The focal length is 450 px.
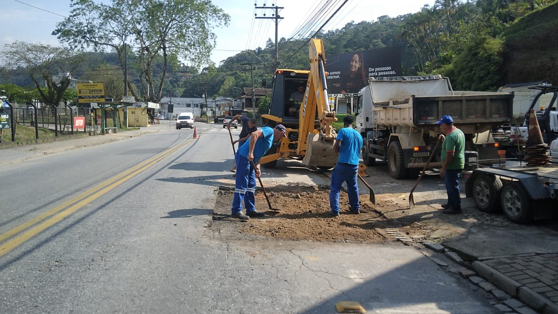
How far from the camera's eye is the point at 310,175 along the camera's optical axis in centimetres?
1297

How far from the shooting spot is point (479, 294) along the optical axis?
442 centimetres

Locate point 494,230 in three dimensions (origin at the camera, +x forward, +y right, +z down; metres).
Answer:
(6.57, 3.20, 1.09)

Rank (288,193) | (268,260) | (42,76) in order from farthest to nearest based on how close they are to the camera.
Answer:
(42,76)
(288,193)
(268,260)

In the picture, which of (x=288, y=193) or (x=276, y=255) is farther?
(x=288, y=193)

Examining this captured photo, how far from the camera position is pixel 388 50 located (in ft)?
124

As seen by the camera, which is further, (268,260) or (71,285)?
(268,260)

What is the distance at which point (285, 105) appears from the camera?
14108 mm

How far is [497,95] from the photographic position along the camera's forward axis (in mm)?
10681

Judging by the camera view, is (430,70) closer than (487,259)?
No

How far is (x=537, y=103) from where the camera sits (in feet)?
60.1

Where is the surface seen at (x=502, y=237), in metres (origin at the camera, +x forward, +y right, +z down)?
(6.19, 3.13, 1.13)

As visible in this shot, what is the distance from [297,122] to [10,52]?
33861mm

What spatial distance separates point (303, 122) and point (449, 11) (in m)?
51.4

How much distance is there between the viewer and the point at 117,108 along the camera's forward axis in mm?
36045

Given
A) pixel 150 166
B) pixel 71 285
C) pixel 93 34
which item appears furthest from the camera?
pixel 93 34

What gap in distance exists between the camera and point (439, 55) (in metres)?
42.8

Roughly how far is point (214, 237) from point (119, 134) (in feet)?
104

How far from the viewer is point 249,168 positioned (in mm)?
7299

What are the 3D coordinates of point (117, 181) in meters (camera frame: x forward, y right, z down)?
(10.31, -3.71, 0.57)

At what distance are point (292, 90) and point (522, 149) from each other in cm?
694

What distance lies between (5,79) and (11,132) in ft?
93.9

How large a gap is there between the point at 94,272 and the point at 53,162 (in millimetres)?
11928
